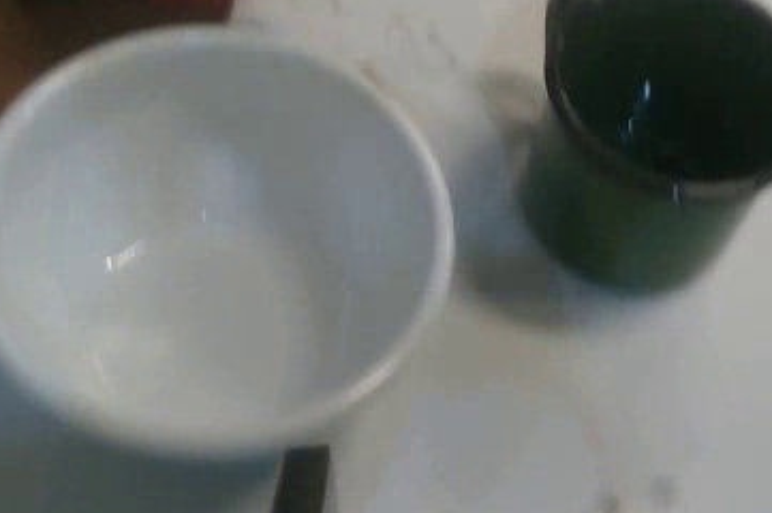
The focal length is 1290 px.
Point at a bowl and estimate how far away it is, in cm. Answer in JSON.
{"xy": [208, 225], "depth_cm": 44.7}
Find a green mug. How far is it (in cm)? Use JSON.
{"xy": [683, 95], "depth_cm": 46.1}
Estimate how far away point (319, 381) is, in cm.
41.7
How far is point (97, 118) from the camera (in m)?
0.416
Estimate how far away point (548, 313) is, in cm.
45.8
